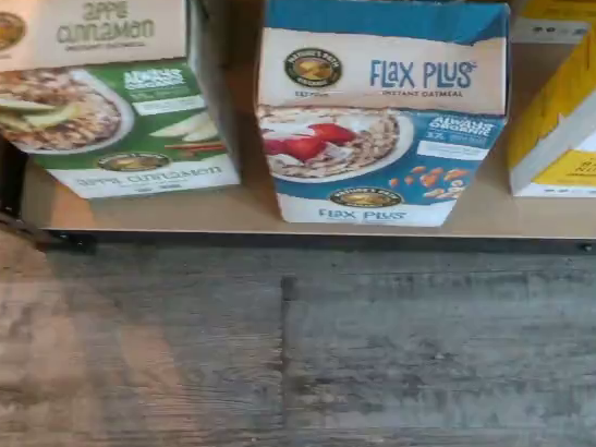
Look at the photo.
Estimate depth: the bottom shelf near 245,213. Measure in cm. 52.7 cm
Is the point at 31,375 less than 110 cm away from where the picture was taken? Yes
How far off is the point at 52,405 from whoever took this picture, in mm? 585 mm
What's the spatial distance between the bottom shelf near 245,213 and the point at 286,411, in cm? 18.0 cm
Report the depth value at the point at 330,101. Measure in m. 0.330 m
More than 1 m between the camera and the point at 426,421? No
